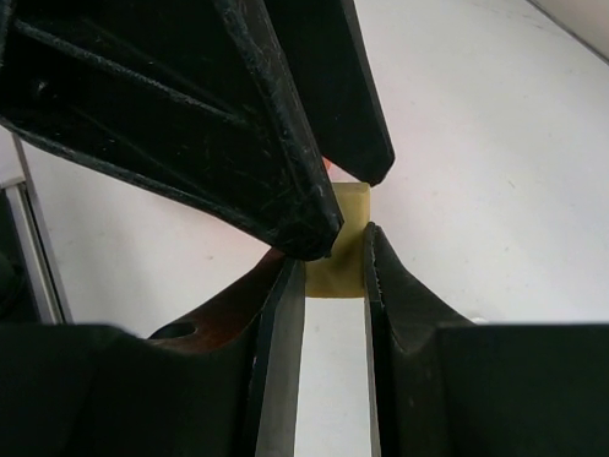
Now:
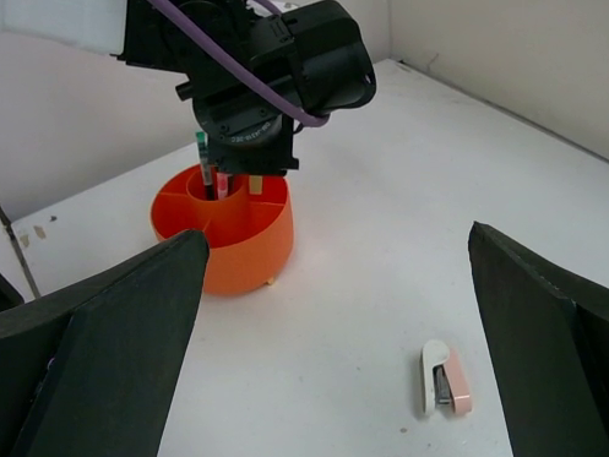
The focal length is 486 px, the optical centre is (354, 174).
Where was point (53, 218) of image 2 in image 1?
hidden
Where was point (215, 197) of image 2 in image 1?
hidden
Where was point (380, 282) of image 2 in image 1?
[422, 230]
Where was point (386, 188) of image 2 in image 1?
[444, 116]
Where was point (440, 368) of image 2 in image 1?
hidden
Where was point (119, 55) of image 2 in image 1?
moved
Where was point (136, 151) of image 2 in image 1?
hidden
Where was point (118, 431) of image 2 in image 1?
on the gripper
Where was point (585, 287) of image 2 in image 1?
on the gripper
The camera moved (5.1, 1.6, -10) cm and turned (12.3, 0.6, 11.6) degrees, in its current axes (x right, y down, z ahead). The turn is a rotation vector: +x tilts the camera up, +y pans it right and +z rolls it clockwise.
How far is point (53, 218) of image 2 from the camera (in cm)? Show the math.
Match in image 1: hidden, so can't triangulate
Depth by eye ≈ 63.8 cm
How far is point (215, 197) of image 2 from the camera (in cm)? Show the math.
Match in image 1: hidden, so can't triangulate
Depth by eye ≈ 51.6 cm
